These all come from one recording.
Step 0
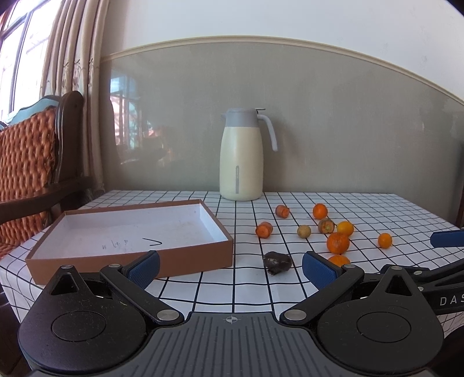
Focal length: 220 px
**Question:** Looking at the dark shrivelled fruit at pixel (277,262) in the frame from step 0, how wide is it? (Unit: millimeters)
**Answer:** 42 mm.

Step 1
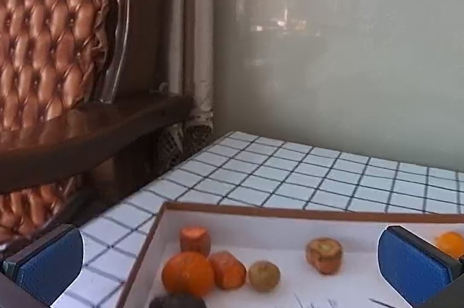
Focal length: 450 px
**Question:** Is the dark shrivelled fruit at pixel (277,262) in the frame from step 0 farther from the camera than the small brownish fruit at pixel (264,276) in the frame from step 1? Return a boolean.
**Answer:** False

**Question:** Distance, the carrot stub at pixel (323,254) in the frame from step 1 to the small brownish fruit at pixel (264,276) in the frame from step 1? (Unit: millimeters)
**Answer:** 62 mm.

